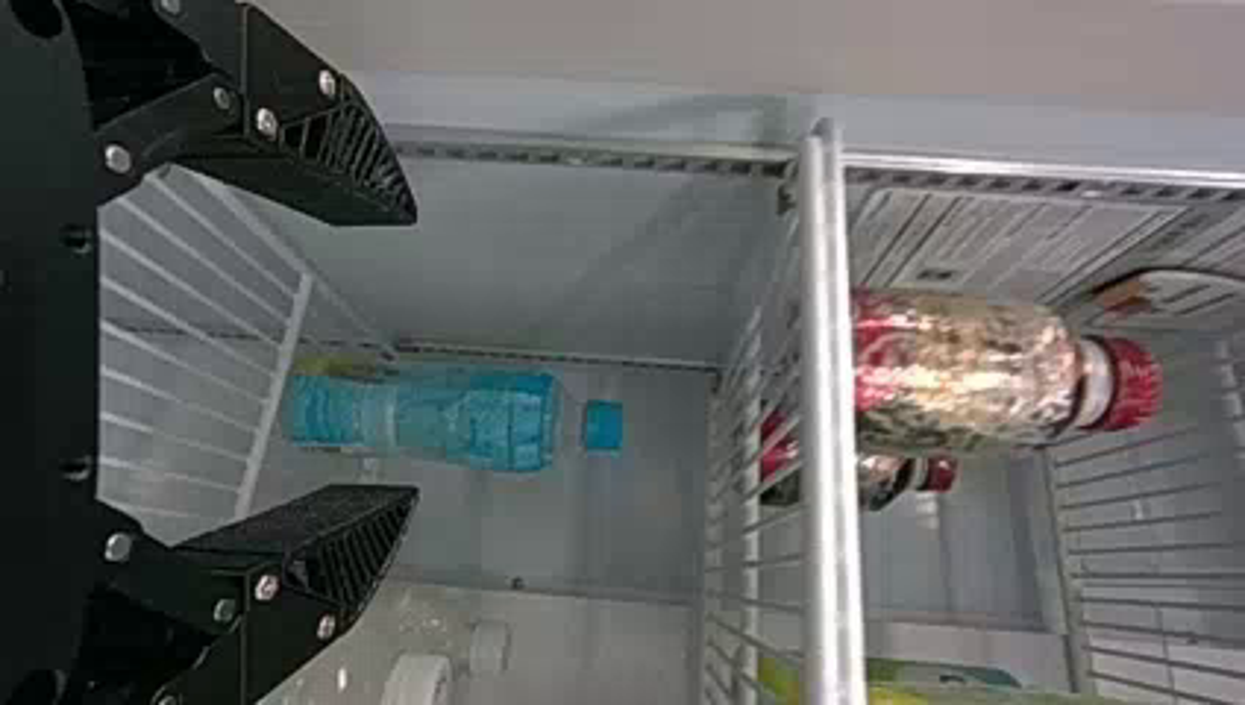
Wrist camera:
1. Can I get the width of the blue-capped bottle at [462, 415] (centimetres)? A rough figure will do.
6cm
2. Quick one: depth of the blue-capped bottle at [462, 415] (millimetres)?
372mm
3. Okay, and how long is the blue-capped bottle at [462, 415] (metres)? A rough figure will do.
0.20m
